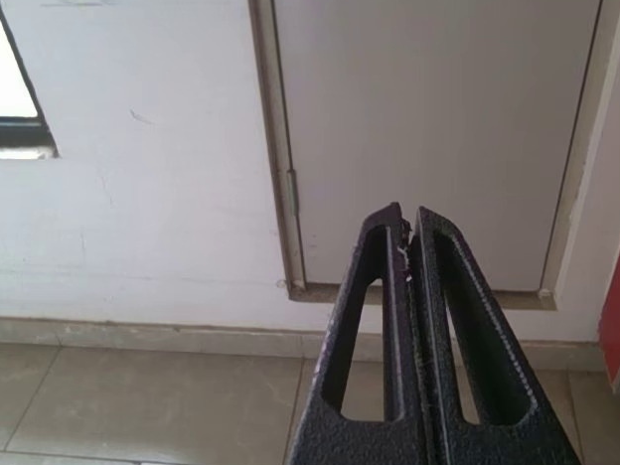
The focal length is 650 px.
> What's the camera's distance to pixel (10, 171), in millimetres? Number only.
1295
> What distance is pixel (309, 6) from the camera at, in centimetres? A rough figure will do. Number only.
103
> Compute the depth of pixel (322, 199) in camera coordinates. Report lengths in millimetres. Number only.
1265
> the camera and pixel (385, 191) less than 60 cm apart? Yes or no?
No
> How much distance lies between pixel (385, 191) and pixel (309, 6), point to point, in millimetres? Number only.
371
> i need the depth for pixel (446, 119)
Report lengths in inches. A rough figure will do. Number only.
44
